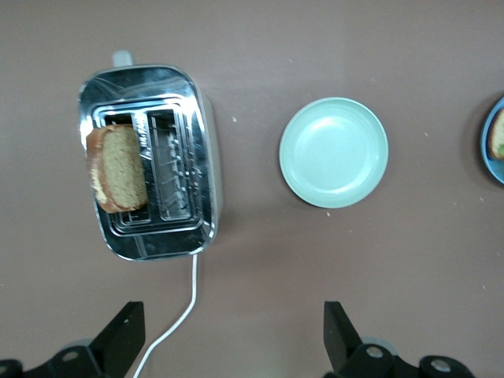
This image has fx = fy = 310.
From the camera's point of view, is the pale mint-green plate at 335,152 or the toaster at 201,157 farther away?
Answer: The pale mint-green plate
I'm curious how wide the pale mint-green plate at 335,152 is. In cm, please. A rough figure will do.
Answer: ~20 centimeters
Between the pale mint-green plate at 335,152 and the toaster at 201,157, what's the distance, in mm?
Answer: ~287 millimeters
